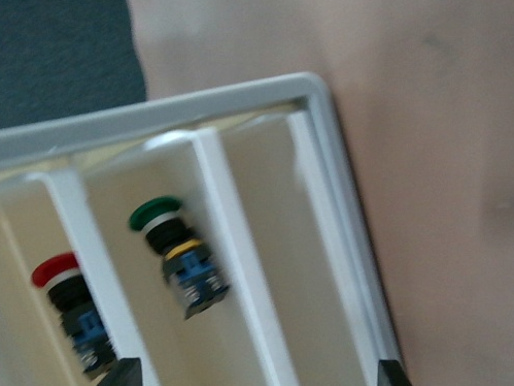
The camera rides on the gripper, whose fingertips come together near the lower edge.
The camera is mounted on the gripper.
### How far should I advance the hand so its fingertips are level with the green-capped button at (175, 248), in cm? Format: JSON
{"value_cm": 10.0}

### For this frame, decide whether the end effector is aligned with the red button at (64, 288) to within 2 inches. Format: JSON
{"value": false}

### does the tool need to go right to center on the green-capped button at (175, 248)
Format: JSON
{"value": false}

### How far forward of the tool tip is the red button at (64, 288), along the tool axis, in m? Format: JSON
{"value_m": 0.096}

